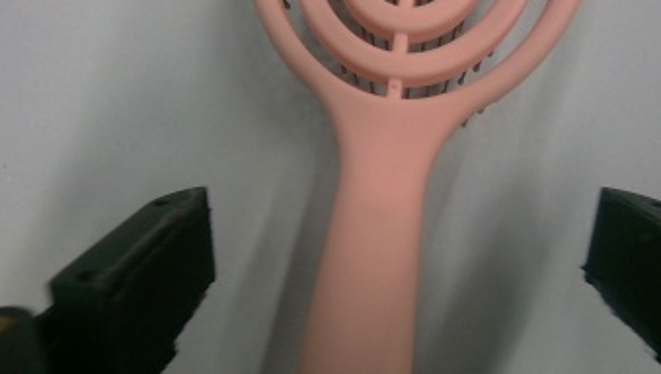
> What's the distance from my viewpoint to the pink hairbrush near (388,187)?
The pink hairbrush near (388,187) sits about 0.094 meters away.
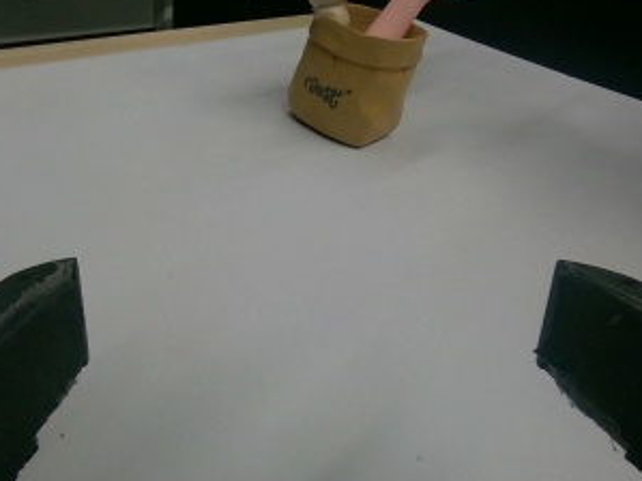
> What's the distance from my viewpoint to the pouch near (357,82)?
The pouch near (357,82) sits about 0.312 meters away.
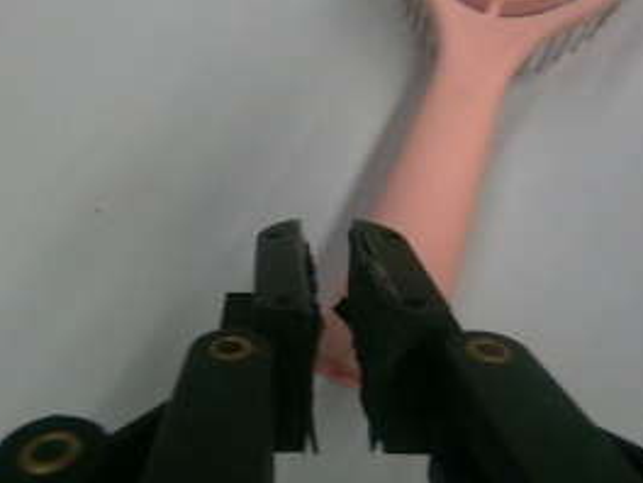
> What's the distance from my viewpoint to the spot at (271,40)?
The spot at (271,40) sits about 0.178 meters away.
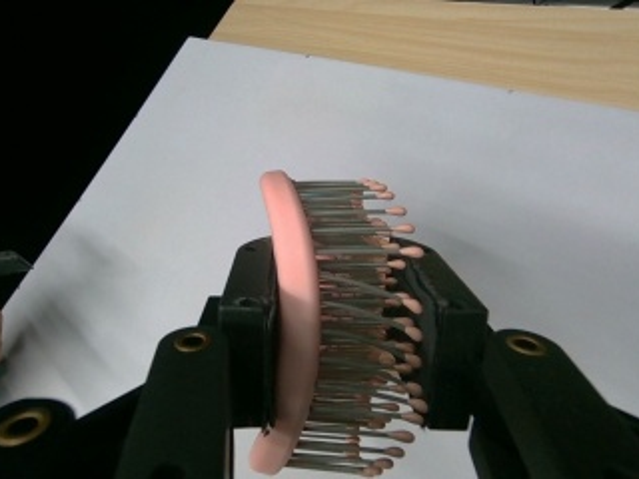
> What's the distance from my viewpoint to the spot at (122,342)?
The spot at (122,342) sits about 0.388 meters away.
